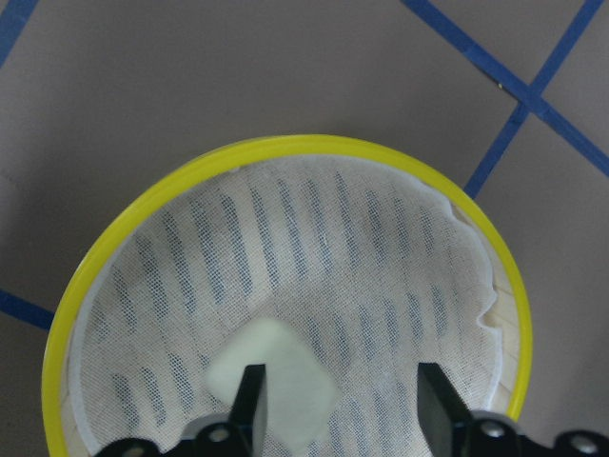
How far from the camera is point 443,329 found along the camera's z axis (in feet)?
0.78

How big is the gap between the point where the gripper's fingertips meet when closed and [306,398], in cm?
7.6

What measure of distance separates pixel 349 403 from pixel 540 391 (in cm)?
15.2

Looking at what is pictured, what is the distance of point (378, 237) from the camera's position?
0.732 feet

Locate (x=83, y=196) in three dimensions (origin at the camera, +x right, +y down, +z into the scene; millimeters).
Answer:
(-109, -15, 213)

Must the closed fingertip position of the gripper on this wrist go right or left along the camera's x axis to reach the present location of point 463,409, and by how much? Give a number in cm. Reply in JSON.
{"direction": "right", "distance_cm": 3.1}

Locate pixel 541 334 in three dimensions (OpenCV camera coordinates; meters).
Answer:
(0.155, 0.071, 0.293)

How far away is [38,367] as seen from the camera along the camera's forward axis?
0.729 feet

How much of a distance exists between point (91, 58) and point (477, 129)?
0.674 ft

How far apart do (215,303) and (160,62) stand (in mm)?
118

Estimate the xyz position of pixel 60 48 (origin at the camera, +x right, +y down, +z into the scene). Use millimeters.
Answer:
(-113, -82, 199)

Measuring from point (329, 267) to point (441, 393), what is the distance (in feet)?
0.32

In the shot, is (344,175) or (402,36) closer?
(344,175)

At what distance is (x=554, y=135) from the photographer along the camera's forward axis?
0.27m

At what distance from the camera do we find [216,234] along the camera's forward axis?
0.21 m

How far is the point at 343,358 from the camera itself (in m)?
0.23

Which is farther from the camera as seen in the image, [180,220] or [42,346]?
[42,346]

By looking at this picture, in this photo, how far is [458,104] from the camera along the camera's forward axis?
0.25 meters

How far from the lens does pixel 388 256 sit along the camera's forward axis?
0.745 ft

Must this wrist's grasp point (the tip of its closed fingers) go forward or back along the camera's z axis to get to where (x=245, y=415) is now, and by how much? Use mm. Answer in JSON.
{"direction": "back", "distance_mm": 40}

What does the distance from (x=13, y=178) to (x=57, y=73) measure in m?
0.05

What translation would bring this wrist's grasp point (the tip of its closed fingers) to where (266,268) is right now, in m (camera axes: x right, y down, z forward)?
(-0.032, -0.038, 0.054)

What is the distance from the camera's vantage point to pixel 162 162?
0.22 metres

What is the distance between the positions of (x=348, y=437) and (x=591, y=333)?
0.619 feet
